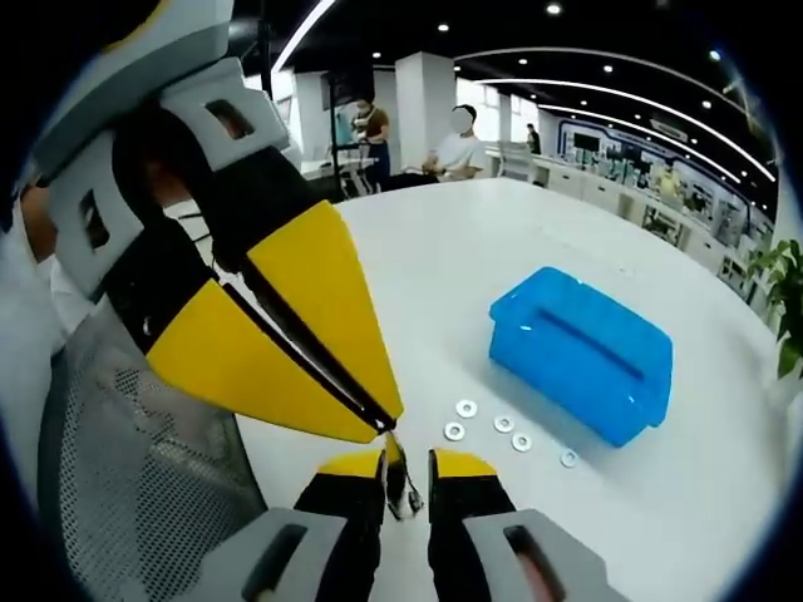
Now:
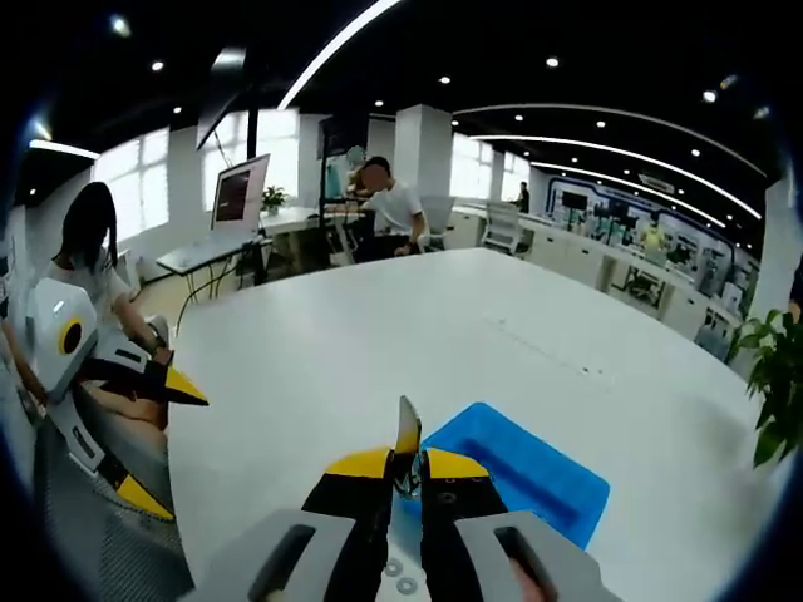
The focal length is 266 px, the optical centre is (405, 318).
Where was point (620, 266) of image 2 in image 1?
[637, 205]
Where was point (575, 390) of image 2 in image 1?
[615, 283]
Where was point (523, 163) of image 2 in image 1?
[531, 106]
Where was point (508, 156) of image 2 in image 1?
[514, 99]
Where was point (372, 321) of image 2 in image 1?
[418, 229]
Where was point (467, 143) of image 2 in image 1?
[471, 87]
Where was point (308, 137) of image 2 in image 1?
[308, 93]
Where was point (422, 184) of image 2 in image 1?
[429, 129]
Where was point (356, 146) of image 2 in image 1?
[361, 97]
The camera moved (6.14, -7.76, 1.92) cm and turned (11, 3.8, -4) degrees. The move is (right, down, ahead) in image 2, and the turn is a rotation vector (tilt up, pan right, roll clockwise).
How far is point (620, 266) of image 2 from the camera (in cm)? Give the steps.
In image 1: (637, 205)
Lens distortion: too large to triangulate
Depth ≈ 276.3 cm
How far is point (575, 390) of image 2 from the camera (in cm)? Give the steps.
In image 1: (615, 283)
Lens distortion: too large to triangulate
Depth ≈ 33.2 cm
